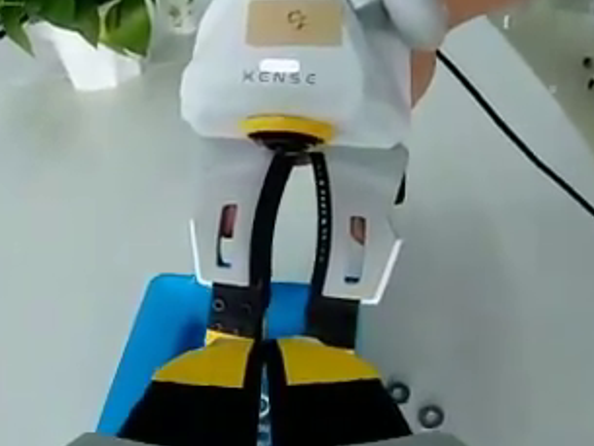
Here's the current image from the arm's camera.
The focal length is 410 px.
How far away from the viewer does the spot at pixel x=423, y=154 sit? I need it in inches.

Approximately 14.9 inches

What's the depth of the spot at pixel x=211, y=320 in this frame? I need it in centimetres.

Approximately 17.2 centimetres

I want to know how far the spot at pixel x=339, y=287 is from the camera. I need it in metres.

Approximately 0.165 metres

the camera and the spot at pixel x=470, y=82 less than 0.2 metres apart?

Nope

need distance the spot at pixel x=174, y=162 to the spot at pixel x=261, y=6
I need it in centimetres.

Approximately 32.1 centimetres

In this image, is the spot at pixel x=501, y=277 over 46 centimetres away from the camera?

Nope

